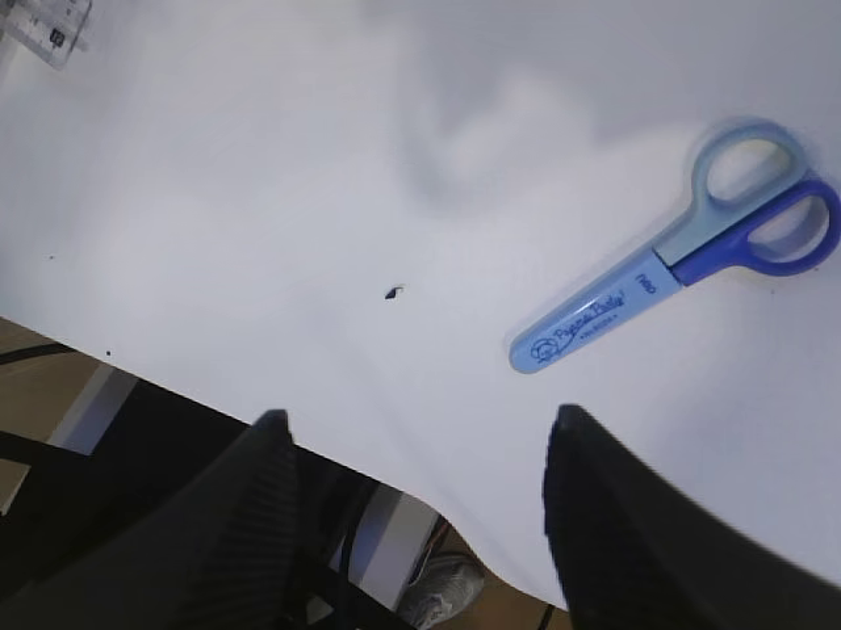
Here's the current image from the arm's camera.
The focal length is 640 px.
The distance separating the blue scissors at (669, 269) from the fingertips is 0.14 m.
